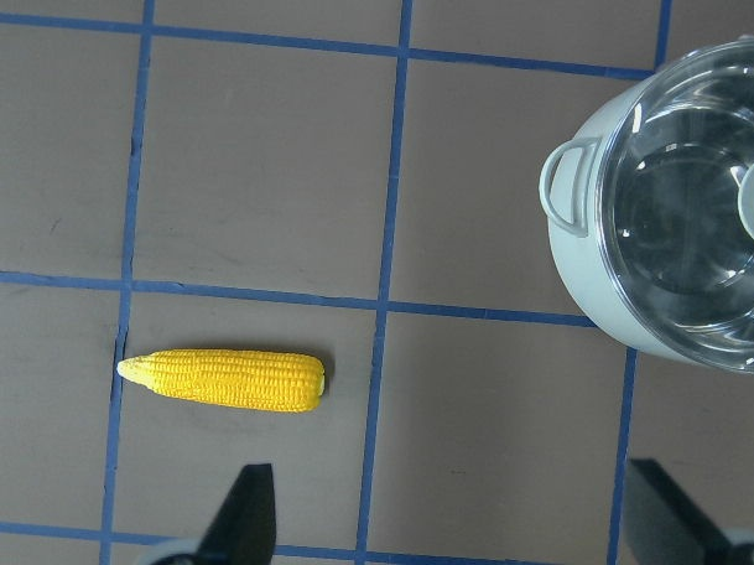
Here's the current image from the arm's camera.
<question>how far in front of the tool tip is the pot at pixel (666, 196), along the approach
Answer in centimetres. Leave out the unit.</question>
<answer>35.1</answer>
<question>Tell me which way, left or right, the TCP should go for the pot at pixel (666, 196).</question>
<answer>right</answer>
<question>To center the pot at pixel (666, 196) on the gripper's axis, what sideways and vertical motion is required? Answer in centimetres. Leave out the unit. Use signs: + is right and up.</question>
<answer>[22.1, 8.5]</answer>
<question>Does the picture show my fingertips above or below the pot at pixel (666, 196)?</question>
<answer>below</answer>
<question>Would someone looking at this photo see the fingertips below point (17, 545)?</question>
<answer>no</answer>
